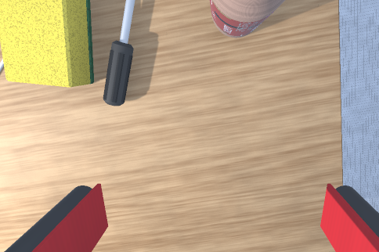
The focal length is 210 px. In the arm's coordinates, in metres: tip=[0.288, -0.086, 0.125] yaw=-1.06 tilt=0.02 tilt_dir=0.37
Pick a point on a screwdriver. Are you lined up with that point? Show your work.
Screwdriver: at (121, 51)
Spot straight below the gripper: (216, 119)
Gap right in the picture ≈ -0.091 m
Gap up in the picture ≈ 0.074 m
Picture right, in the arm's axes = (cos(yaw), sin(yaw)) = (cos(-1.06), sin(-1.06)) = (0.489, -0.872)
Picture up, in the arm's axes = (-sin(yaw), cos(yaw)) = (0.872, 0.489)
Move = gap right × picture right + gap up × picture up = -0.091 × (0.489, -0.872) + 0.074 × (0.872, 0.489) = (0.020, 0.116) m
Goal = tip + move = (0.288, -0.086) + (0.020, 0.116) = (0.308, 0.030) m
Distance to move = √(0.020² + 0.116²) = 0.118 m
Lined up (within 0.02 m)? 0.118 ≥ 0.02, so no
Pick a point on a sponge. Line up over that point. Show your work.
Sponge: at (43, 27)
Spot straight below the gripper: (216, 119)
Gap right in the picture ≈ -0.149 m
Gap up in the picture ≈ 0.093 m
Picture right, in the arm's axes = (cos(yaw), sin(yaw)) = (cos(-1.06), sin(-1.06)) = (0.489, -0.872)
Picture up, in the arm's axes = (-sin(yaw), cos(yaw)) = (0.872, 0.489)
Move = gap right × picture right + gap up × picture up = -0.149 × (0.489, -0.872) + 0.093 × (0.872, 0.489) = (0.008, 0.175) m
Goal = tip + move = (0.288, -0.086) + (0.008, 0.175) = (0.296, 0.089) m
Distance to move = √(0.008² + 0.175²) = 0.175 m
Lined up already (within 0.02 m)? 0.175 ≥ 0.02, so no
